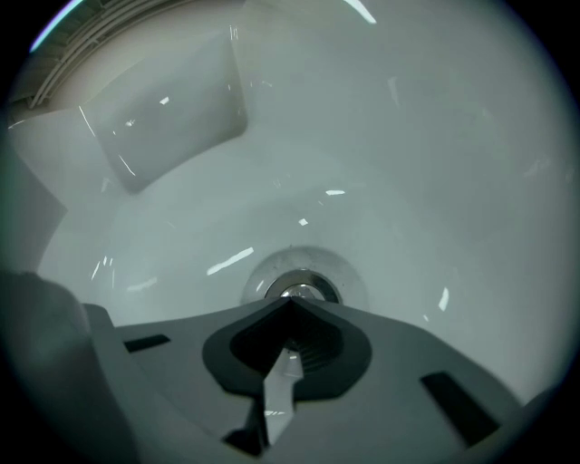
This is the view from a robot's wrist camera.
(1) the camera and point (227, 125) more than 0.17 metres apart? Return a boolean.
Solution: true
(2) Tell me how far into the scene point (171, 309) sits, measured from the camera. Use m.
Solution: ~0.221 metres
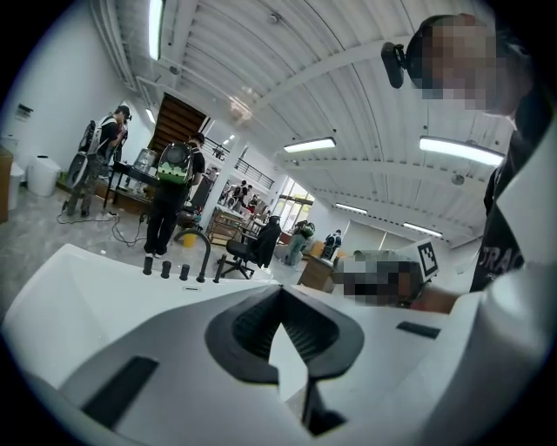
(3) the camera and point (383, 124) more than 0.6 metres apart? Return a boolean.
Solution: true
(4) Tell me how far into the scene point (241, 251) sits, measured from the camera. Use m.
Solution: ~1.749 metres
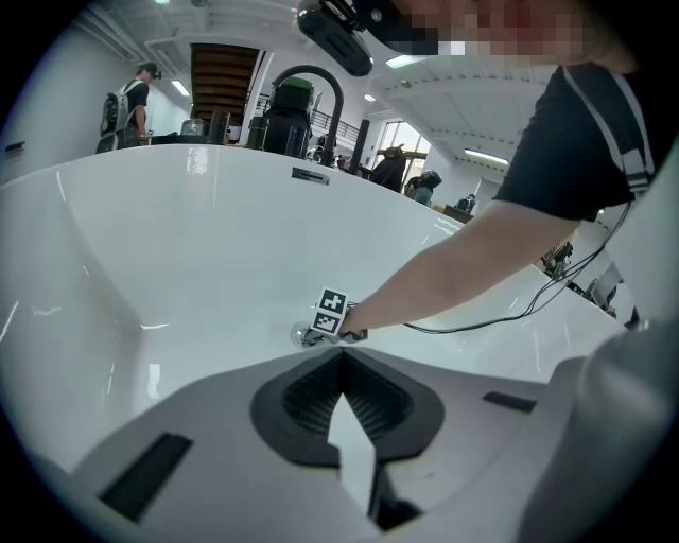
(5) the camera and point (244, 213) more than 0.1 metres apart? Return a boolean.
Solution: true
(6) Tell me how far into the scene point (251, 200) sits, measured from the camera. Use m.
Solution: ~0.342 metres
